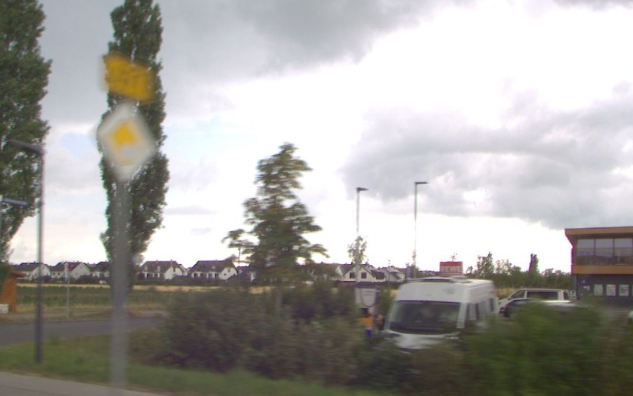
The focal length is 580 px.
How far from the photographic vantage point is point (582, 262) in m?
66.6

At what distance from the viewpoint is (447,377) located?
987 centimetres

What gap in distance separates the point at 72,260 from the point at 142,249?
3.94 meters

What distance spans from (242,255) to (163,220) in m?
16.8

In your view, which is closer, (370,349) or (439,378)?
(439,378)

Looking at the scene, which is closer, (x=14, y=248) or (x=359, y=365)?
(x=359, y=365)

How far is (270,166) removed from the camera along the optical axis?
1352 cm

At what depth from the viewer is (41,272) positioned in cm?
1046

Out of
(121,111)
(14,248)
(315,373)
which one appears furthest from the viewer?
(14,248)

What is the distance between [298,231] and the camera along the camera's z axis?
13.8 meters

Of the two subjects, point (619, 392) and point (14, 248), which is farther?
point (14, 248)

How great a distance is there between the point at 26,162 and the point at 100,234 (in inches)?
258

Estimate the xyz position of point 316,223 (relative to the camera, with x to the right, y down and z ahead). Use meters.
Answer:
(-0.02, 0.59, 13.59)

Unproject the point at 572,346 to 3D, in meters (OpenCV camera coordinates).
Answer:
(4.01, 2.25, 9.20)

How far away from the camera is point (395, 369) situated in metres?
11.5

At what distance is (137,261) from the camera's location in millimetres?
29308

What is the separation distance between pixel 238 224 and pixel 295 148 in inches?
91.7

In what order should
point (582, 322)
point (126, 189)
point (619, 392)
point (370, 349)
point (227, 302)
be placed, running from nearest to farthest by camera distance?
point (619, 392) → point (582, 322) → point (370, 349) → point (227, 302) → point (126, 189)

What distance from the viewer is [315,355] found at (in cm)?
1112

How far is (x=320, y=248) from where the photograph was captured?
1417 centimetres

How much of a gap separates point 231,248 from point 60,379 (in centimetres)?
551

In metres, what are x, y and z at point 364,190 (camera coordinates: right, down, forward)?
(2.24, -0.31, 28.16)

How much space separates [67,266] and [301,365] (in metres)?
17.3
